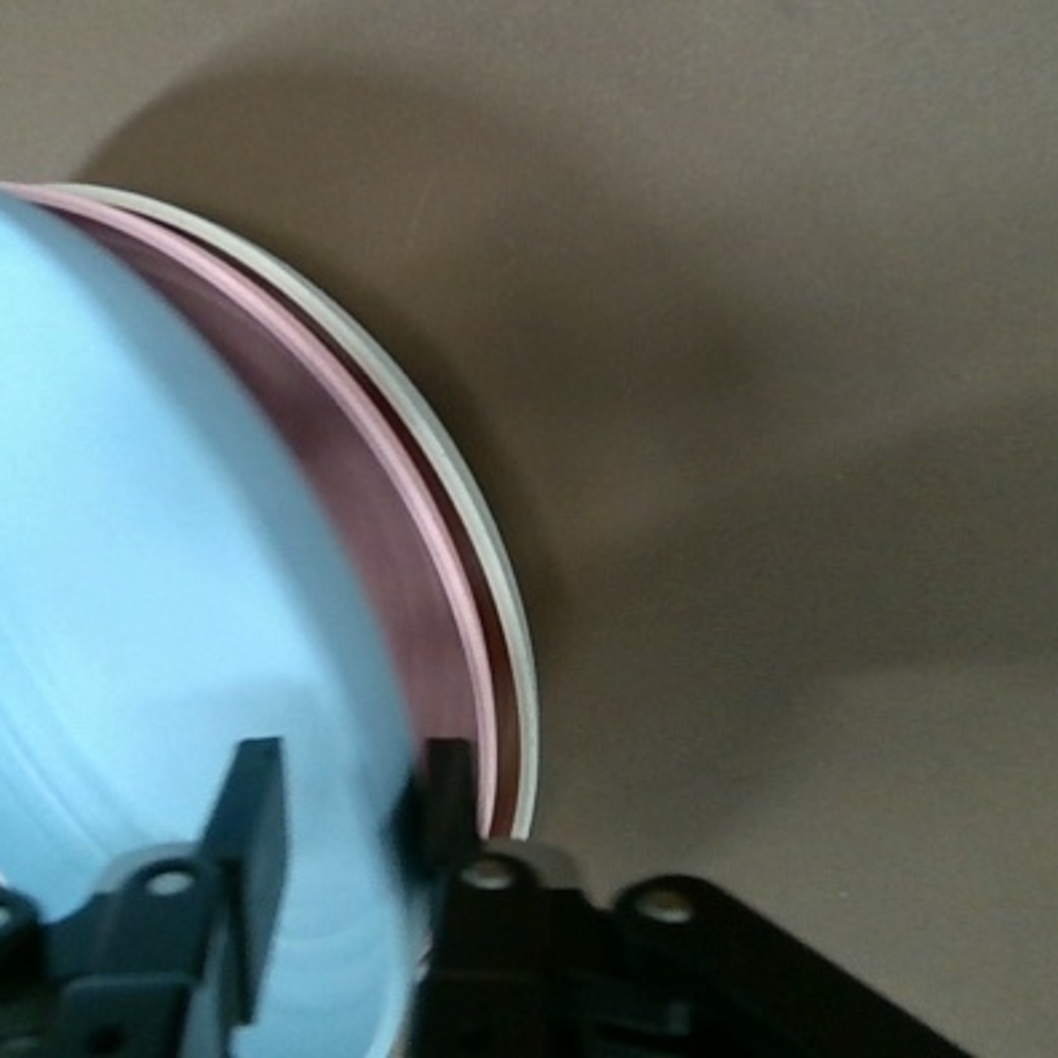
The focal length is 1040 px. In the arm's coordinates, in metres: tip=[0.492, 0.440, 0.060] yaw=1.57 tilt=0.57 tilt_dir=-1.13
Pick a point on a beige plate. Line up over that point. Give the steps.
Beige plate: at (479, 551)
Going straight down, the gripper lands at: (439, 700)
Offset right in the image ≈ 0.004 m
Offset up in the image ≈ 0.028 m
Image right, in the arm's axes = (cos(yaw), sin(yaw)) = (cos(1.57), sin(1.57)) = (0.001, 1.000)
Image up, in the arm's axes = (-sin(yaw), cos(yaw)) = (-1.000, 0.001)
Move = offset right × image right + offset up × image up = 0.004 × (0.001, 1.000) + 0.028 × (-1.000, 0.001) = (-0.028, 0.004) m
Goal = tip + move = (0.492, 0.440) + (-0.028, 0.004) = (0.464, 0.444) m
Length of the move = √((-0.028)² + 0.004²) = 0.028 m
Lined up before the move (within 0.02 m)? 0.028 ≥ 0.02, so no
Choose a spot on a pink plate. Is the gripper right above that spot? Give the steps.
Pink plate: at (372, 511)
Going straight down, the gripper lands at: (439, 700)
Offset right in the image ≈ -0.016 m
Offset up in the image ≈ 0.033 m
Image right, in the arm's axes = (cos(yaw), sin(yaw)) = (cos(1.57), sin(1.57)) = (0.001, 1.000)
Image up, in the arm's axes = (-sin(yaw), cos(yaw)) = (-1.000, 0.001)
Move = offset right × image right + offset up × image up = -0.016 × (0.001, 1.000) + 0.033 × (-1.000, 0.001) = (-0.033, -0.016) m
Goal = tip + move = (0.492, 0.440) + (-0.033, -0.016) = (0.459, 0.424) m
Length of the move = √((-0.033)² + (-0.016)²) = 0.037 m
Lined up (within 0.02 m)? 0.037 ≥ 0.02, so no
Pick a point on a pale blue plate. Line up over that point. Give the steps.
Pale blue plate: at (68, 551)
Going straight down, the gripper lands at: (439, 700)
Offset right in the image ≈ -0.086 m
Offset up in the image ≈ 0.012 m
Image right, in the arm's axes = (cos(yaw), sin(yaw)) = (cos(1.57), sin(1.57)) = (0.001, 1.000)
Image up, in the arm's axes = (-sin(yaw), cos(yaw)) = (-1.000, 0.001)
Move = offset right × image right + offset up × image up = -0.086 × (0.001, 1.000) + 0.012 × (-1.000, 0.001) = (-0.012, -0.086) m
Goal = tip + move = (0.492, 0.440) + (-0.012, -0.086) = (0.480, 0.354) m
Length of the move = √((-0.012)² + (-0.086)²) = 0.087 m
Lined up before the move (within 0.02 m)? 0.087 ≥ 0.02, so no
